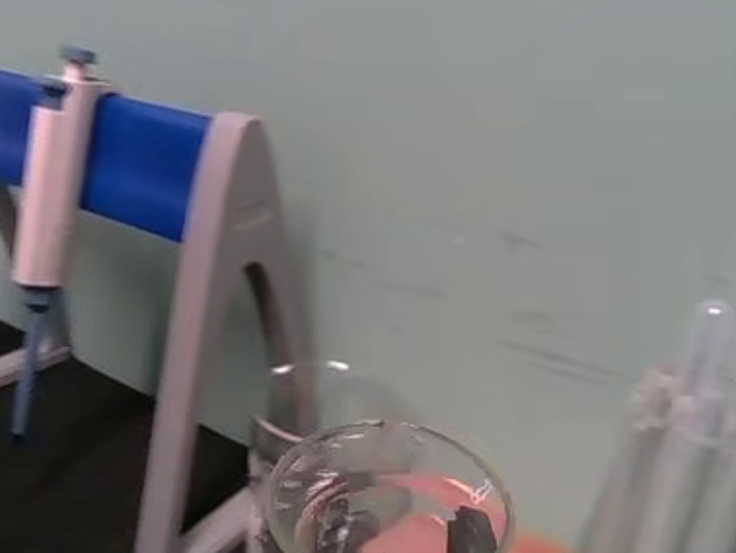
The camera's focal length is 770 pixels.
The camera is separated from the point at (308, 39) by 46.0 centimetres.
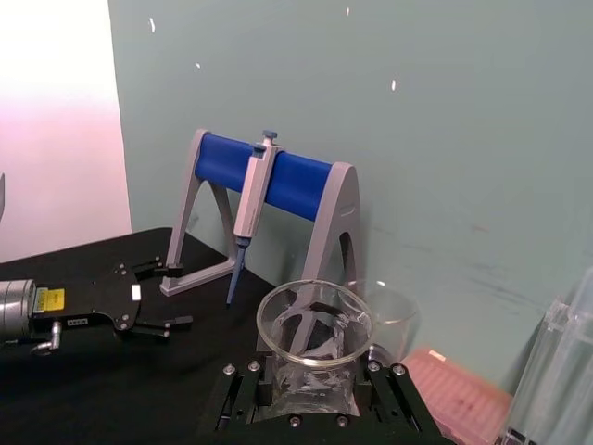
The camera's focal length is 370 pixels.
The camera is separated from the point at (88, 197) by 100.8 centimetres.
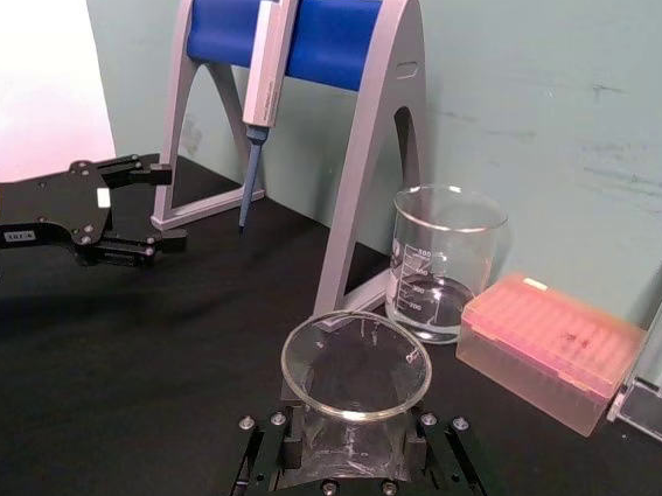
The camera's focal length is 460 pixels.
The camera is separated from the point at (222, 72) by 55.0 centimetres.
